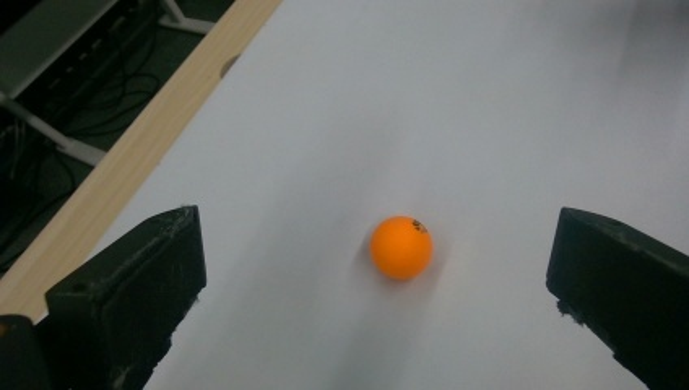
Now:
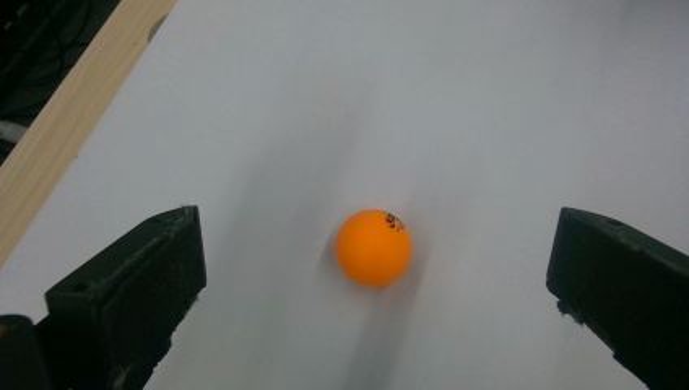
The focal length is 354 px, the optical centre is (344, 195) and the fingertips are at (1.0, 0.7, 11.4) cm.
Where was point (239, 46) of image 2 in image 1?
[297, 83]
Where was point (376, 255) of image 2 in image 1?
[402, 254]
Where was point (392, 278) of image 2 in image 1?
[415, 274]
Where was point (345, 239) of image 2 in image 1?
[377, 240]
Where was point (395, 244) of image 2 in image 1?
[419, 244]
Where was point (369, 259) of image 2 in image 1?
[396, 257]
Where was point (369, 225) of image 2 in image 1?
[398, 228]
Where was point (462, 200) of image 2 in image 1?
[477, 214]
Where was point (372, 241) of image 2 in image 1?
[399, 241]
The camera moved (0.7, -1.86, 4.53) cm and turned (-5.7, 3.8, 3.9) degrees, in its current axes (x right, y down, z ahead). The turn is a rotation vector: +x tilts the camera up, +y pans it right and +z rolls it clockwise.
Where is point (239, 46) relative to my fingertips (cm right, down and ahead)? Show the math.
Same point in image 1: (297, 83)
Lens distortion: small
Corrected for the turn = (297, 83) rotated by (5.7, -3.8, -3.9) degrees = (261, 46)
Shift in x = 261 - 239 = 22 px
Pixels from centre = 261 - 344 = -83 px
Depth = (focal length * move right - pixels from centre * move ahead) / shift = (354 * 0.7 - (-83) * 4.53) / 22 = (247.8 - (-375.99)) / 22 = 623.79 / 22 = 28.4 cm
Right of the camera = (x - centre x) * depth / focal length = (239 - 344) * 28.4 / 354 = -8.4 cm
Down from the camera = (y - centre y) * depth / focal length = (46 - 195) * 28.4 / 354 = -12.0 cm
Offset = (right, down, depth) - fingertips = (-8.4, -12.0, 28.4) - (1.0, 0.7, 11.4) = (-9.4, -12.7, 17.0) cm
Between the fingers? no
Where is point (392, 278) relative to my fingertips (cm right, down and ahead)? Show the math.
Same point in image 1: (415, 274)
Lens distortion: small
Corrected for the turn = (415, 274) rotated by (5.7, -3.8, -3.9) degrees = (394, 233)
Shift in y = 233 - 278 = -45 px
Pixels from centre = 233 - 195 = 38 px
Depth = (focal length * move down - pixels from centre * move ahead) / shift = (354 * (-1.86) - 38 * 4.53) / (-45) = (-658.44 - 172.14) / (-45) = -830.58 / (-45) = 18.5 cm
Right of the camera = (x - centre x) * depth / focal length = (392 - 344) * 18.5 / 354 = 2.5 cm
Down from the camera = (y - centre y) * depth / focal length = (278 - 195) * 18.5 / 354 = 4.3 cm
Offset = (right, down, depth) - fingertips = (2.5, 4.3, 18.5) - (1.0, 0.7, 11.4) = (1.5, 3.6, 7.1) cm
Between the fingers? no
